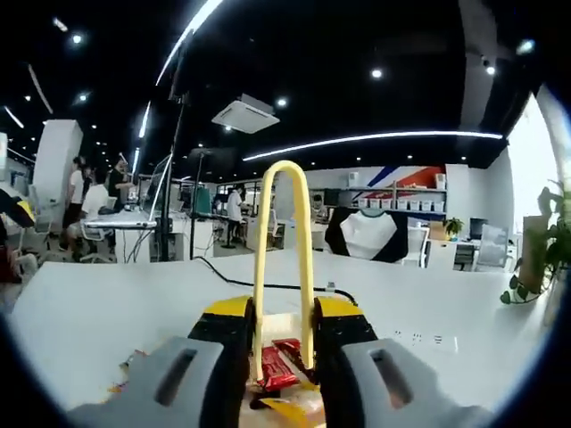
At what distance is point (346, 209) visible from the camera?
3.452 ft

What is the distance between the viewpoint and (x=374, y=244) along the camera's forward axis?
0.874 m

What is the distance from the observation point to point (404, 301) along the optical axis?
0.343 meters

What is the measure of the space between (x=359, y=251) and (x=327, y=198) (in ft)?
9.960

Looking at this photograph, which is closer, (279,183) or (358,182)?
(358,182)

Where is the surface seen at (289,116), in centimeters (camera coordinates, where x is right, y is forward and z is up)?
(12.0, 338.2, 192.0)

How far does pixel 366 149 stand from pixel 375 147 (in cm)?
26.3

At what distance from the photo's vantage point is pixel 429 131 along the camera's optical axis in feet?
7.284

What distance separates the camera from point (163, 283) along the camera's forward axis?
0.355m

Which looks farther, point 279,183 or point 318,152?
point 279,183

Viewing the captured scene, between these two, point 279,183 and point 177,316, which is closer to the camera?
point 177,316

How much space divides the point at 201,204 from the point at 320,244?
2.624 meters

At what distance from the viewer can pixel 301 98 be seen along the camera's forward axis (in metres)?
2.769

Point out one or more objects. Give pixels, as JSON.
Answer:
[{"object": "tray", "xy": [287, 412]}, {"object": "red wrapped snack", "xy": [277, 366]}]

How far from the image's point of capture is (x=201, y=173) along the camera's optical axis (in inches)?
69.72

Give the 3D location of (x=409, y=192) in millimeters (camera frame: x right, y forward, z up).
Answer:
(3172, 3968, 530)

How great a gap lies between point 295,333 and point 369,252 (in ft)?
2.470

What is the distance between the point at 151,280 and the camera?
352mm
